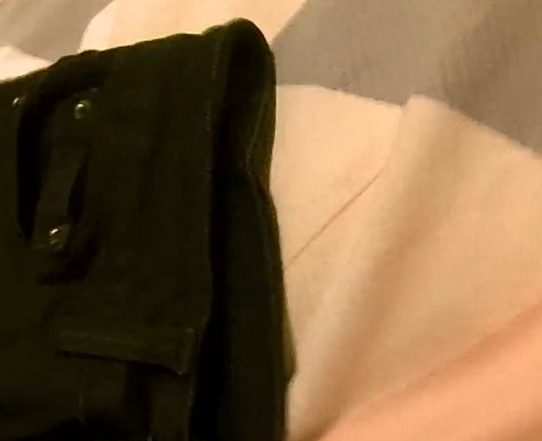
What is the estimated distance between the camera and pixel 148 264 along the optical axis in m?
0.14

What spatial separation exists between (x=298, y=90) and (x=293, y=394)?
3.45 inches

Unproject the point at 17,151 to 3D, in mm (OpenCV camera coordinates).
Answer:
(-89, -28, 173)

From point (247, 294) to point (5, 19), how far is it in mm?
267

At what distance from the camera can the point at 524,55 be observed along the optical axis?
0.12 metres

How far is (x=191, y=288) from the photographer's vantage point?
0.434 ft

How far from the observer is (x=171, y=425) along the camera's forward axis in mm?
121

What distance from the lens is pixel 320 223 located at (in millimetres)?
145

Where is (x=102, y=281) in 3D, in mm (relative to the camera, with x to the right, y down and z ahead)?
(-48, 17, 143)

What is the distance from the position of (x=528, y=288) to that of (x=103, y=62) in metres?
0.14

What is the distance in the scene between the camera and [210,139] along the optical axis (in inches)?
5.86

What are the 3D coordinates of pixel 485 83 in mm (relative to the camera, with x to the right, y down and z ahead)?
(57, -38, 128)

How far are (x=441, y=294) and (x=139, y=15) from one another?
185 mm

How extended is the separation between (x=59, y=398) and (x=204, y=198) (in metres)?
0.07

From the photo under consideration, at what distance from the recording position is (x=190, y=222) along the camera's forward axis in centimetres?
14.0

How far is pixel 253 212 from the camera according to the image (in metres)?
0.15

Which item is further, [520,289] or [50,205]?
[50,205]

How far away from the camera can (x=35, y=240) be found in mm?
156

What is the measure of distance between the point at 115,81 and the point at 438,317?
0.12 m
